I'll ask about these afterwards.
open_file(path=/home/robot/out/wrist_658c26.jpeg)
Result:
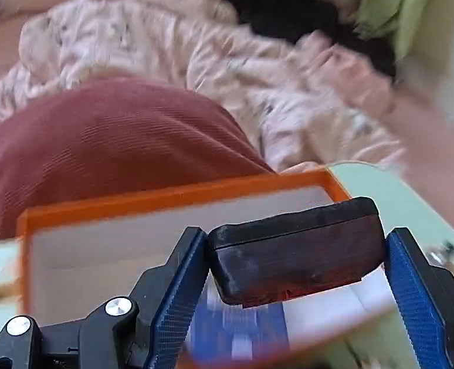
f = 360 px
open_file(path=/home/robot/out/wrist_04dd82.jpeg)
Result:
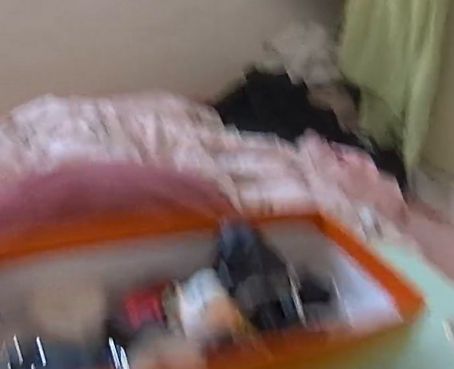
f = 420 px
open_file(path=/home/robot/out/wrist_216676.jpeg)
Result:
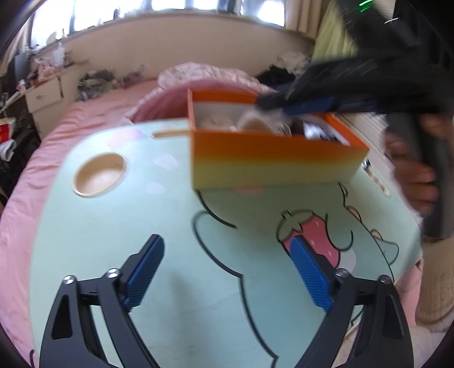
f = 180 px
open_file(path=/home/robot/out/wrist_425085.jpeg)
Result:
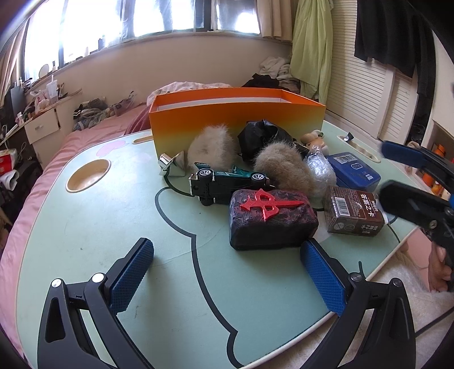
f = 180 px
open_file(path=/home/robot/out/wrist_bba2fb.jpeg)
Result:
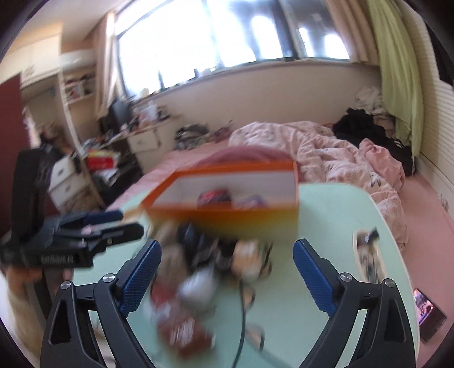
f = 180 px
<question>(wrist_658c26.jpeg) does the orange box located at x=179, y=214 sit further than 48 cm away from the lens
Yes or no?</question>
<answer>no</answer>
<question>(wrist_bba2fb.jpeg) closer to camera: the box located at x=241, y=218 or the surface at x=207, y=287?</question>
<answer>the surface at x=207, y=287</answer>
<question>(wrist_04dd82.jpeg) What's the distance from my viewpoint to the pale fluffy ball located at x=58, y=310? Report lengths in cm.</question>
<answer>about 24.6 cm</answer>
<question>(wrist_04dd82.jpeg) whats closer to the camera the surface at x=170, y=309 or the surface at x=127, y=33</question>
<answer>the surface at x=170, y=309</answer>
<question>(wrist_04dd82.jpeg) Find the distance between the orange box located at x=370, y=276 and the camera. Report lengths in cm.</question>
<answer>about 26.4 cm</answer>
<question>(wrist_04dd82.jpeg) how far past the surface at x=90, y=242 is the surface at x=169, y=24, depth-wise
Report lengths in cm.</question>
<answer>about 119.9 cm</answer>
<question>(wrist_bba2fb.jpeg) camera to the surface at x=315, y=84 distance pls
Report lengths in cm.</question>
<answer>about 114.4 cm</answer>
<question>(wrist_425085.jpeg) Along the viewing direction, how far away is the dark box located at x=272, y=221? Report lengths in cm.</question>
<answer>about 10.5 cm</answer>
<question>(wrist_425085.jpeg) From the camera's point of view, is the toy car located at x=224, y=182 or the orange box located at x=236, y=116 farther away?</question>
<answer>the orange box</answer>
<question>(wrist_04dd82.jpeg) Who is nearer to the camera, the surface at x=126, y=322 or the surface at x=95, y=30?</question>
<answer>the surface at x=126, y=322</answer>
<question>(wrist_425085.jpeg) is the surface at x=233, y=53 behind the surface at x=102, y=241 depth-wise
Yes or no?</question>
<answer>yes</answer>
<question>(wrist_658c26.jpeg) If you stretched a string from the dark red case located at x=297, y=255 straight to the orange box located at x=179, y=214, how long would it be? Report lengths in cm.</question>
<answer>about 16.7 cm</answer>
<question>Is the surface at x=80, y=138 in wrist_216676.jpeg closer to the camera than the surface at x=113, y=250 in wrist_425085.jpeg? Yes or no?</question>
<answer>no</answer>
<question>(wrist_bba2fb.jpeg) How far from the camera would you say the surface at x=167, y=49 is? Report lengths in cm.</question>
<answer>about 139.6 cm</answer>
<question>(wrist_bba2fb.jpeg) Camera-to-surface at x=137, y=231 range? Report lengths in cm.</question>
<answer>about 15.1 cm</answer>
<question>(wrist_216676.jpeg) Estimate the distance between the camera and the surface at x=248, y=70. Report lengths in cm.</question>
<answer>about 128.3 cm</answer>
